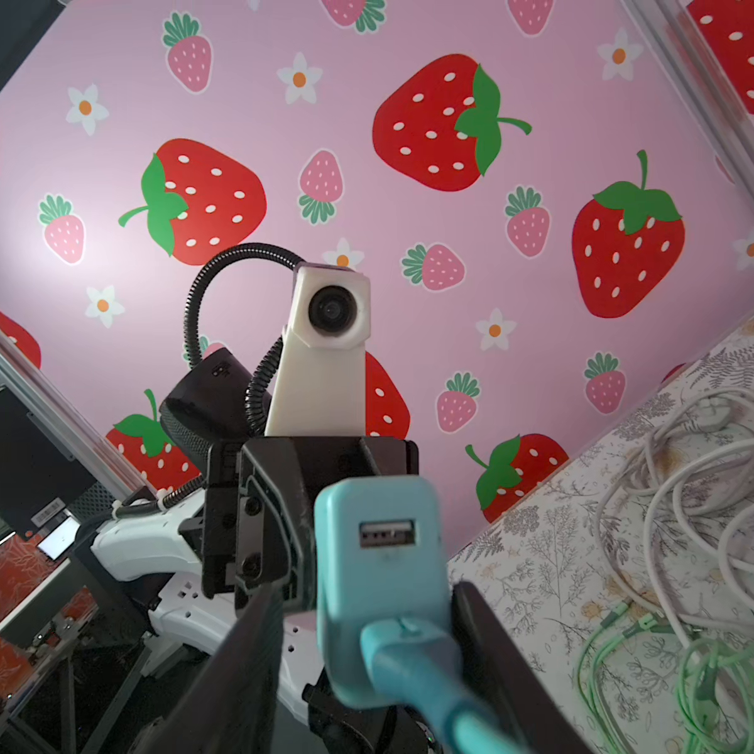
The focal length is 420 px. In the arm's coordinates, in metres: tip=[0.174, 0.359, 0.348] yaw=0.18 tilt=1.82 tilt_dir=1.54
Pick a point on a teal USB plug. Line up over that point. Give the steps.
Teal USB plug: at (413, 659)
Where the gripper would land: below the picture
Offset right in the picture ≈ 0.009 m
Offset up in the picture ≈ -0.018 m, ignoring height (the point only appears above the landing spot because of the viewpoint)
Picture right, in the arm's axes = (cos(yaw), sin(yaw)) = (cos(0.18), sin(0.18)) = (0.984, 0.179)
Picture up, in the arm's axes = (-sin(yaw), cos(yaw)) = (-0.179, 0.984)
Move = offset right × picture right + offset up × picture up = 0.009 × (0.984, 0.179) + (-0.018) × (-0.179, 0.984) = (0.012, -0.016) m
New position = tip + move = (0.174, 0.359) + (0.012, -0.016) = (0.186, 0.343) m
Distance to move = √(0.012² + (-0.016)²) = 0.02000 m
Lined up before the move (within 0.02 m)? 0.02000 ≥ 0.02, so no
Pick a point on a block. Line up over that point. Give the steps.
Block: at (376, 563)
Where the gripper would land: below the picture
Offset right in the picture ≈ 0.012 m
Offset up in the picture ≈ -0.008 m, ignoring height (the point only appears above the landing spot because of the viewpoint)
Picture right, in the arm's axes = (cos(yaw), sin(yaw)) = (cos(0.18), sin(0.18)) = (0.984, 0.179)
Picture up, in the arm's axes = (-sin(yaw), cos(yaw)) = (-0.179, 0.984)
Move = offset right × picture right + offset up × picture up = 0.012 × (0.984, 0.179) + (-0.008) × (-0.179, 0.984) = (0.013, -0.006) m
New position = tip + move = (0.174, 0.359) + (0.013, -0.006) = (0.187, 0.353) m
Distance to move = √(0.013² + (-0.006)²) = 0.014 m
Lined up before the move (within 0.02 m)? 0.014 < 0.02, so yes
